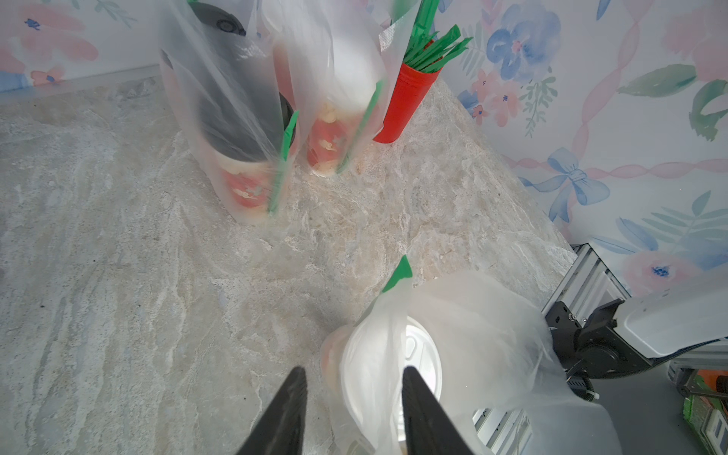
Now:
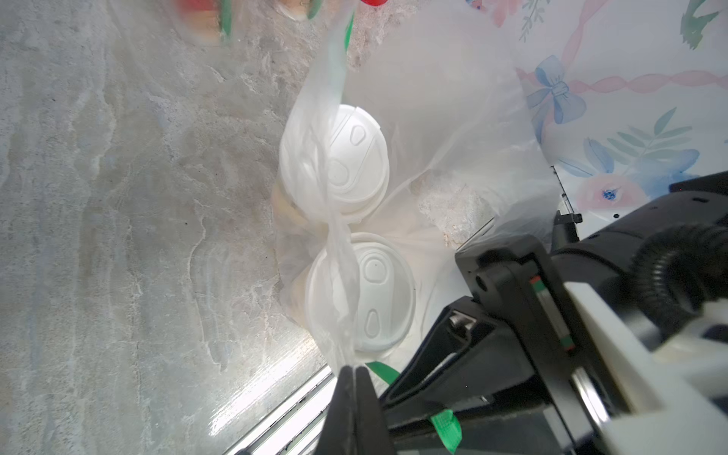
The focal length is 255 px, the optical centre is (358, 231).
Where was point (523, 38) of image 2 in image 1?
[528, 134]
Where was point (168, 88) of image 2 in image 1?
[226, 268]
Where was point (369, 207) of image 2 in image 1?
hidden
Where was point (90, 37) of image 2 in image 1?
[168, 242]
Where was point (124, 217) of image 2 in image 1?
[192, 405]
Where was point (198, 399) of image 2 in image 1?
out of view
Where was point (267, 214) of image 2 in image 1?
[316, 370]
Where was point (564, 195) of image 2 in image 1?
[608, 271]
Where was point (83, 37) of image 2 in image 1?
[163, 243]
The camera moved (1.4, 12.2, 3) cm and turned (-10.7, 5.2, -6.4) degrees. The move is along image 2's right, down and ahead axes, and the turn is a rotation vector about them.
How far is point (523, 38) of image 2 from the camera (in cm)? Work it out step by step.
Match in image 1: (528, 134)
Lens distortion: small, but non-square pixels can throw off triangulation
Depth ≈ 58.4 cm
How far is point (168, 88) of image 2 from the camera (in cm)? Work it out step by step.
Match in image 1: (226, 268)
Lens distortion: small, but non-square pixels can throw off triangulation
Depth ≈ 30.4 cm
